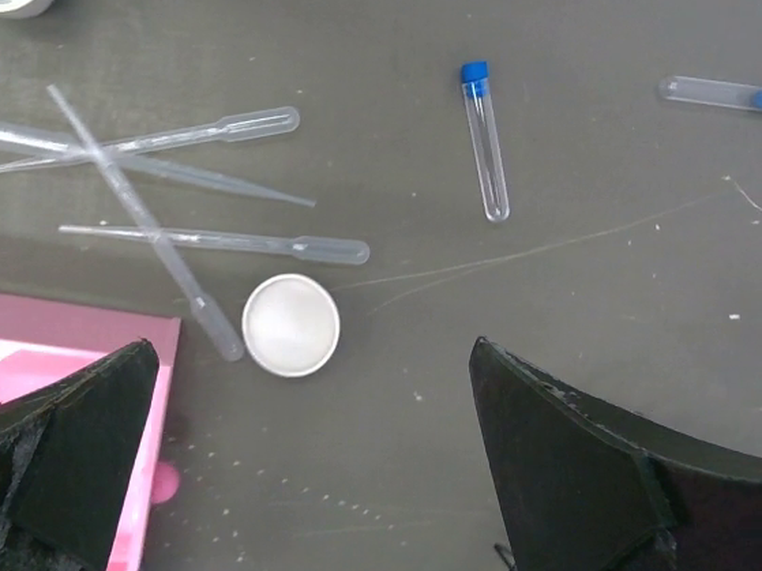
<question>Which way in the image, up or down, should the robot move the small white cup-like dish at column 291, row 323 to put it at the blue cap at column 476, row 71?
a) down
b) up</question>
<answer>b</answer>
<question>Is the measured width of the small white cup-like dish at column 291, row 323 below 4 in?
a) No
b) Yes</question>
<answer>b</answer>
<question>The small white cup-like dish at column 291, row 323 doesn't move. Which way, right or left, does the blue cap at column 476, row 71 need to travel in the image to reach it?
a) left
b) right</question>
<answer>a</answer>
